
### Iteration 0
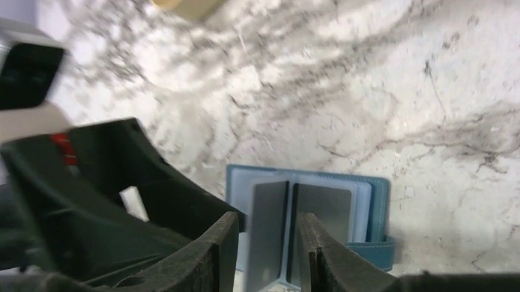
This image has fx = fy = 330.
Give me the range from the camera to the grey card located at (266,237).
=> 25.7 centimeters

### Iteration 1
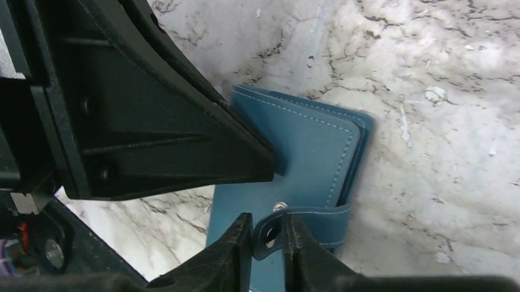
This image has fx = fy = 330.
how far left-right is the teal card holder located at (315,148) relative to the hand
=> Right by 2.2 centimeters
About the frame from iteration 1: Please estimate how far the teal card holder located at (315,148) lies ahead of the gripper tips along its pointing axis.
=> 2.7 centimeters
